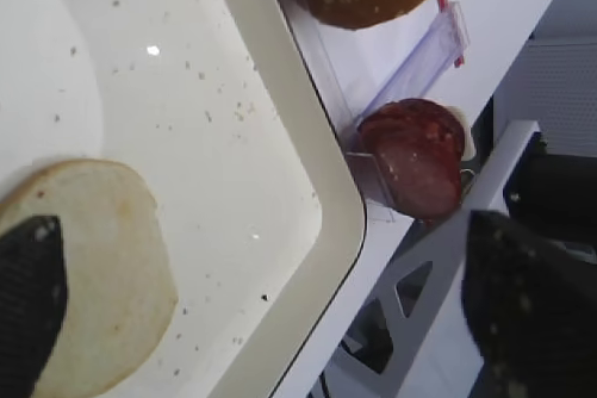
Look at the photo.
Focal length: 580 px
(1) What is the fingertip distance to the tray seen at <273, 160>, in centimeters?
Solution: 18.4
